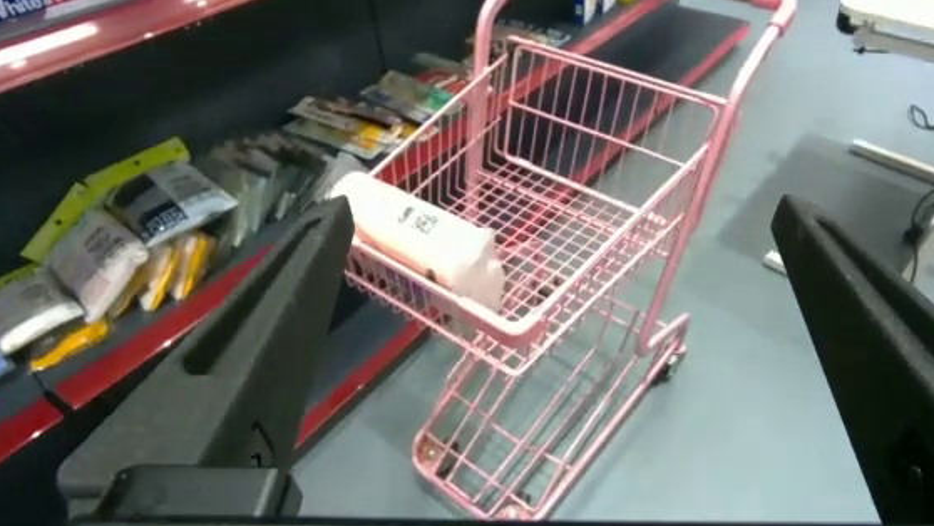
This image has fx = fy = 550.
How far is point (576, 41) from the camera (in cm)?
142.3
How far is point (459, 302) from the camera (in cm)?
57.6
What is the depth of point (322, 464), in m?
1.190
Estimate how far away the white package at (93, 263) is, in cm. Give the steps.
True span ≈ 12.1 cm
Edges: (71, 290), (123, 229)
Apparent span = √((123 - 71)² + (290 - 229)²) = 80 px
Distance = focal length · true span / apparent span = 550 · 12.1 / 80 = 83.2 cm
